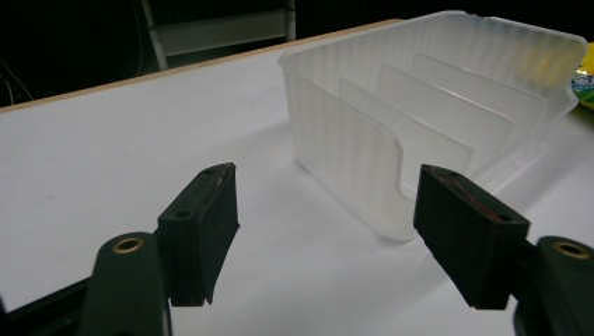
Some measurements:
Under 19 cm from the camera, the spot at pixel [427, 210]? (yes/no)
yes
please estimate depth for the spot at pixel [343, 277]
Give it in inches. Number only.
7.5
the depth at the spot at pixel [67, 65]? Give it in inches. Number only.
52.8
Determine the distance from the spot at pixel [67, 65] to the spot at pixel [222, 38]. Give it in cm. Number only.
72.8
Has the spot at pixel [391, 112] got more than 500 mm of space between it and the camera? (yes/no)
no
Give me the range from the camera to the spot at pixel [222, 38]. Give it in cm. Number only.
165.0
